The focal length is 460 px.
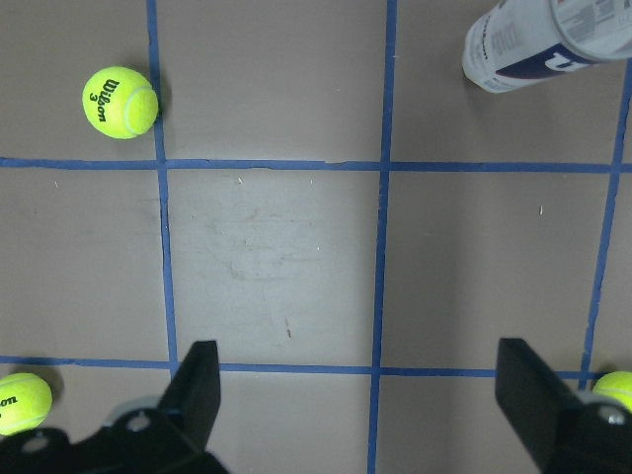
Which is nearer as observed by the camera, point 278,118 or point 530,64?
point 530,64

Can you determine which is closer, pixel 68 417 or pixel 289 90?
pixel 289 90

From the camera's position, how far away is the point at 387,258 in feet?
1.67

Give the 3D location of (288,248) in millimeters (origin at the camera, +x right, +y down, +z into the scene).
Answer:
(-39, 14, 509)

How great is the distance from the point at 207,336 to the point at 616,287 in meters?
0.46

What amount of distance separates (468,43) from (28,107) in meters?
0.45

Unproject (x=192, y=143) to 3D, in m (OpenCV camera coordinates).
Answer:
(-0.139, -0.097, 0.487)

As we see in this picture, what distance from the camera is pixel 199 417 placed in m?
0.12

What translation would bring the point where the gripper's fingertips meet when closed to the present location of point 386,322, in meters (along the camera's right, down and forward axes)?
(0.059, 0.060, 0.366)

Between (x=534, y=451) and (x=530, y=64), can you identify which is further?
(x=530, y=64)

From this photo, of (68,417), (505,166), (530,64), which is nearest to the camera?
(530,64)

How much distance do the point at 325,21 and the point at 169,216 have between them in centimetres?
26.1

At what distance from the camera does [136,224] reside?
0.51 metres

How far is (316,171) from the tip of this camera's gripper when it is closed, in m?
0.35

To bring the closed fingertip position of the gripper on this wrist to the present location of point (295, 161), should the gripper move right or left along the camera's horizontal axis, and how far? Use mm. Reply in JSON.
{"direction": "left", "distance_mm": 41}

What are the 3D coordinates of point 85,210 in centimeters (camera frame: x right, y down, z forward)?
(-26.2, -2.7, 50.7)

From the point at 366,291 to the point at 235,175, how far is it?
19.2cm

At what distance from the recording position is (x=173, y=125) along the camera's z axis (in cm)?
48.3

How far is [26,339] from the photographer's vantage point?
21.45 inches

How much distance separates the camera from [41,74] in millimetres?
475

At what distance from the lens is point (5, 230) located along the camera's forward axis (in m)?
0.52

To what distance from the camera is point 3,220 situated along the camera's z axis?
1.682 ft

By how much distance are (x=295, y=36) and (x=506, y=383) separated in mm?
412

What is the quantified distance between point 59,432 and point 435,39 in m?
0.46

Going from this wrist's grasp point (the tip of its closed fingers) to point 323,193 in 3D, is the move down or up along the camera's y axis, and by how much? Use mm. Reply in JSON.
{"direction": "up", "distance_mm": 84}

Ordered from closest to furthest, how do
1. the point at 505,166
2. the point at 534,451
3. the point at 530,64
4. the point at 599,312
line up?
1. the point at 534,451
2. the point at 530,64
3. the point at 505,166
4. the point at 599,312

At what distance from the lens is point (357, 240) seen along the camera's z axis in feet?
1.66
